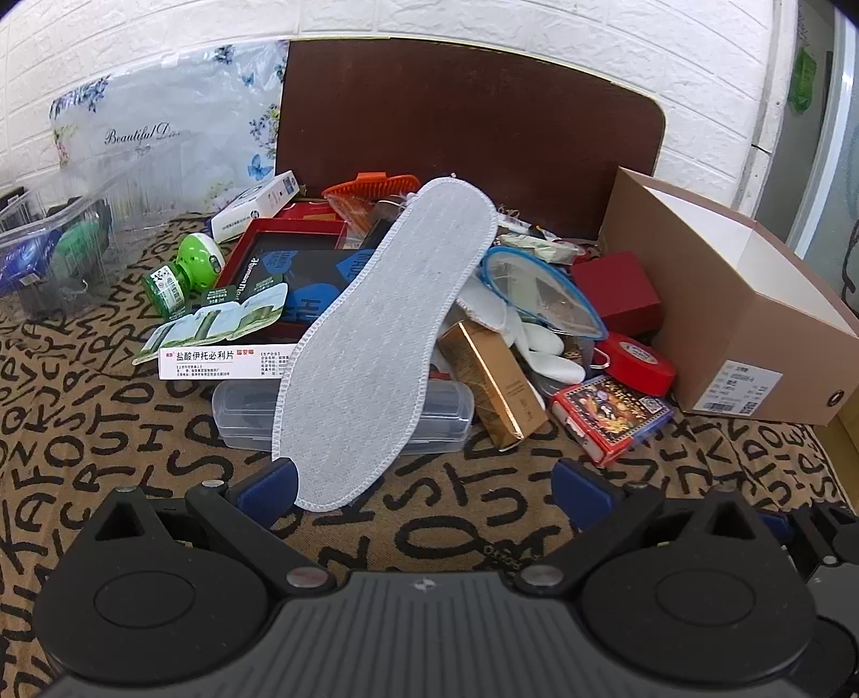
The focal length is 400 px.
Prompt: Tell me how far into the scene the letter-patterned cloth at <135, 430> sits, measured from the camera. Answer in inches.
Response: 8.3 inches

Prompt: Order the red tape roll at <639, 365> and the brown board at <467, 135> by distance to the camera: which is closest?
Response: the red tape roll

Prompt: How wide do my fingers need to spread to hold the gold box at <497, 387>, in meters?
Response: 0.034 meters

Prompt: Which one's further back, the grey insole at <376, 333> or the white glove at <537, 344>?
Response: the white glove

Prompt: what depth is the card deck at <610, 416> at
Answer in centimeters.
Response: 25.2 centimeters

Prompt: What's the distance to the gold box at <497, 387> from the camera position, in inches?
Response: 9.1 inches

